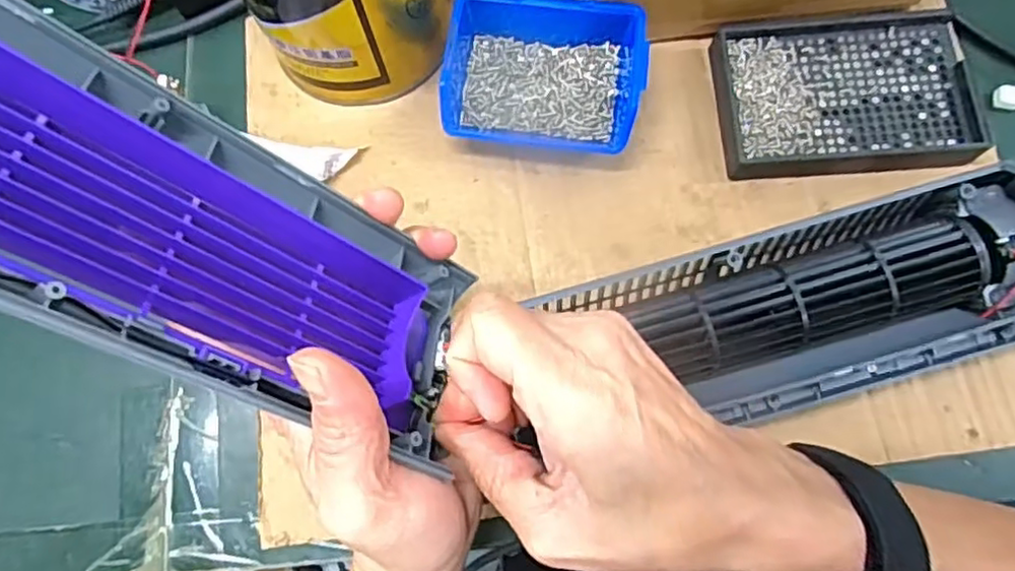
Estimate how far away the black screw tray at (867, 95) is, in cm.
39.3
